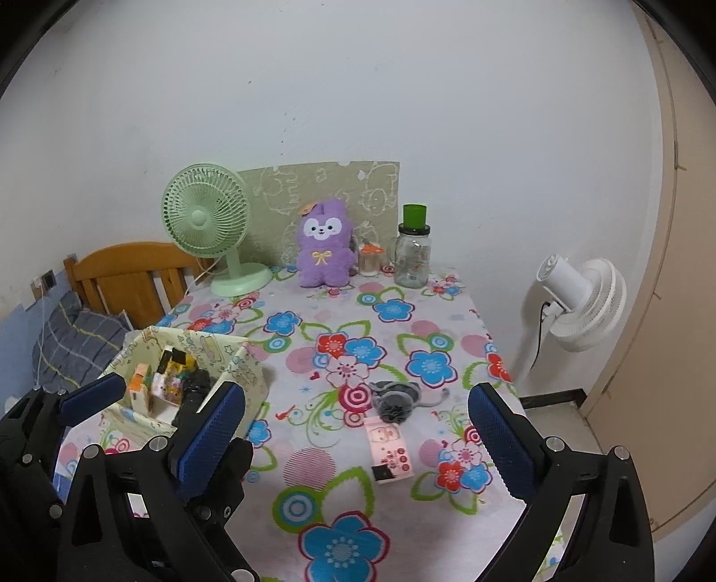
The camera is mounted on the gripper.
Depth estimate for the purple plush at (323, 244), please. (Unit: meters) 0.618 m.
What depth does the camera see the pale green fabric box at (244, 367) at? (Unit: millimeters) Roughly 298 mm from the viewpoint.
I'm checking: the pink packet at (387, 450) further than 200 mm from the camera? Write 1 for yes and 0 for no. 1
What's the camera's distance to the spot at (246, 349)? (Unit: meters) Its depth is about 0.306 m.
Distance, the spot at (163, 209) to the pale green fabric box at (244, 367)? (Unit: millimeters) Close to 445 mm.
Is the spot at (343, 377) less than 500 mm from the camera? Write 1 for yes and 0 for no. 1
